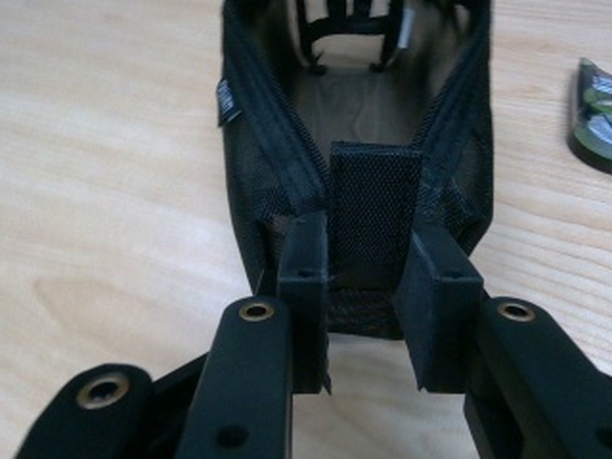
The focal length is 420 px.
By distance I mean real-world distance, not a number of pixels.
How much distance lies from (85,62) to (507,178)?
28.9 centimetres

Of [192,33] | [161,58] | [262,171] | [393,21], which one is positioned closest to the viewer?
[262,171]

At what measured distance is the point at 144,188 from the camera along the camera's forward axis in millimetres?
207

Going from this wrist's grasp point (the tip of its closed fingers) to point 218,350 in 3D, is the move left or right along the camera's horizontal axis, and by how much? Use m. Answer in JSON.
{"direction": "left", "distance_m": 0.026}

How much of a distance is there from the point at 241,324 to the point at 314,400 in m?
0.08

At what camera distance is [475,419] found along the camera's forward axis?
7.2 cm

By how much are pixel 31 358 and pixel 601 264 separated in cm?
22.2

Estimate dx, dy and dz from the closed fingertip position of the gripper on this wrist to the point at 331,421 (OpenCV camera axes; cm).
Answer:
(-0.5, 5.5, 2.0)

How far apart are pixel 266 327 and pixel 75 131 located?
8.94 inches

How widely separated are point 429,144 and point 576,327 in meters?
0.10

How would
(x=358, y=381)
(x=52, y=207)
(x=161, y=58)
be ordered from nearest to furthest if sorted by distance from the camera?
(x=358, y=381)
(x=52, y=207)
(x=161, y=58)

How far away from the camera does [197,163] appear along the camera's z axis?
0.22 meters

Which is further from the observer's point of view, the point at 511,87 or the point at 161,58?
the point at 161,58

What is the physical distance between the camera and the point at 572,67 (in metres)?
0.27

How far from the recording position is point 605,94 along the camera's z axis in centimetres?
22.1

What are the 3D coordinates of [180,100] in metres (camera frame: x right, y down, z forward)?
(-0.077, -0.080, 0.259)

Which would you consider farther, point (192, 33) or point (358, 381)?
point (192, 33)

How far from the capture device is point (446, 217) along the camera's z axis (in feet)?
0.33

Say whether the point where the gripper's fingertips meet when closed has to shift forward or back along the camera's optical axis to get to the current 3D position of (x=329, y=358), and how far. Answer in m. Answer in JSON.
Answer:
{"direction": "forward", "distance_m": 0.033}

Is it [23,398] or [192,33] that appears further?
[192,33]

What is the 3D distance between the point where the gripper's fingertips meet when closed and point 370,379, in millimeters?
53

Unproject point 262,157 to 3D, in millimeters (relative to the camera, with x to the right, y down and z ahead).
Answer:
(-10, -17, 102)

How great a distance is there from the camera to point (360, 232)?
0.09m

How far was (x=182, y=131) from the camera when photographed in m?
0.24

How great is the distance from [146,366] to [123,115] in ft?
0.54

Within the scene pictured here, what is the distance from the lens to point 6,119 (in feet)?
0.83

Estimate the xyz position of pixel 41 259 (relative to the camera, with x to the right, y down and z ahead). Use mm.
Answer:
(-113, 13, 181)
